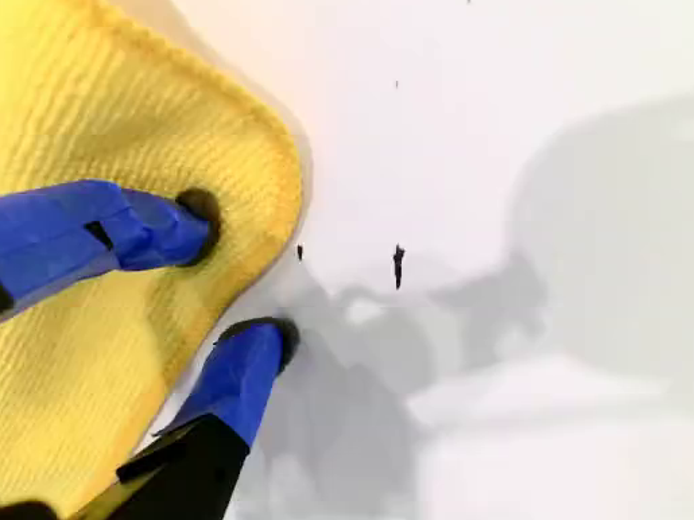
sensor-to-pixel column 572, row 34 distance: 12.6 centimeters
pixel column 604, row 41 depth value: 12.4 centimeters
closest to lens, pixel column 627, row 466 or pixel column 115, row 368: Pixel column 627, row 466
